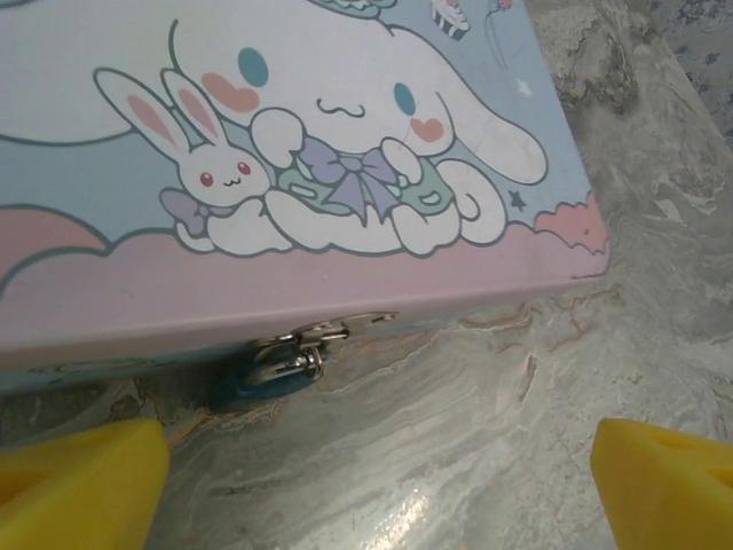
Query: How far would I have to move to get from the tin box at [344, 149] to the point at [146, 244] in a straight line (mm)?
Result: 41
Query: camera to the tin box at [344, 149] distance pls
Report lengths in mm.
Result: 87
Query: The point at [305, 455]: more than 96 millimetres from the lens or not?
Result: Yes
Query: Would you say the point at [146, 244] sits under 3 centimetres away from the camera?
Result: No
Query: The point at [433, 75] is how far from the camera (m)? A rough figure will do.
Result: 0.11
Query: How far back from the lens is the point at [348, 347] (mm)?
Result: 158
